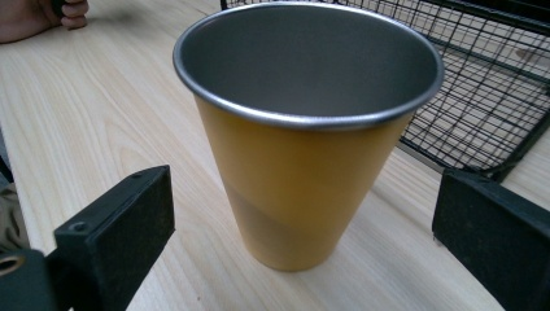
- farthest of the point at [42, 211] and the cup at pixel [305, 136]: point at [42, 211]
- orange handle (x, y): Not in the image
